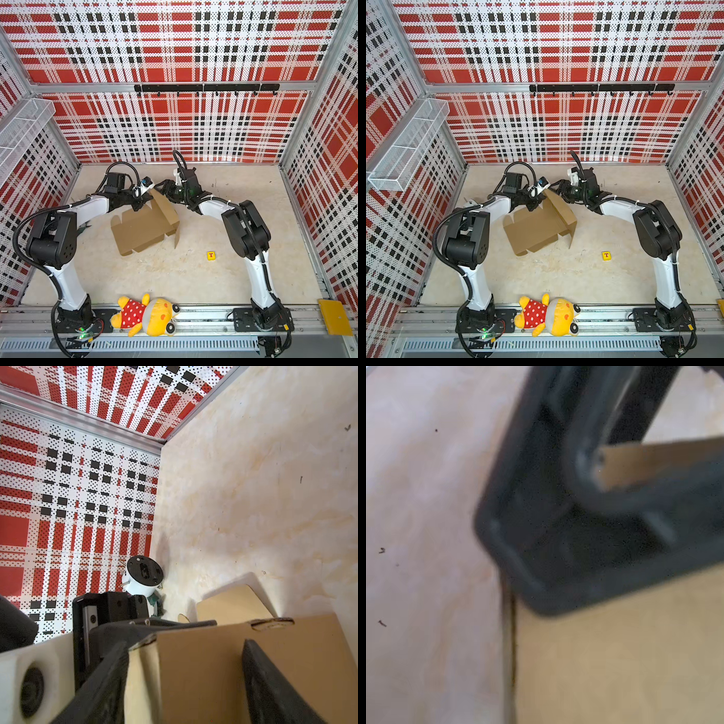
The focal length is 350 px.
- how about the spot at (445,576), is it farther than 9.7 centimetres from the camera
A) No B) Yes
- B
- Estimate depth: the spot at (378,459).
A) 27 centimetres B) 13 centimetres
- A
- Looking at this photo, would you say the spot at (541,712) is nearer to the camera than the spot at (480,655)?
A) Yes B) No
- A
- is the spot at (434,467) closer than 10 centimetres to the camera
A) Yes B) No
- B
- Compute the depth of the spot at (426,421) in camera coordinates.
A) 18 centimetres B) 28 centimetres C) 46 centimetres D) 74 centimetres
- B
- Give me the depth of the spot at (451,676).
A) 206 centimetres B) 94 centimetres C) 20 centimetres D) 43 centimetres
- C
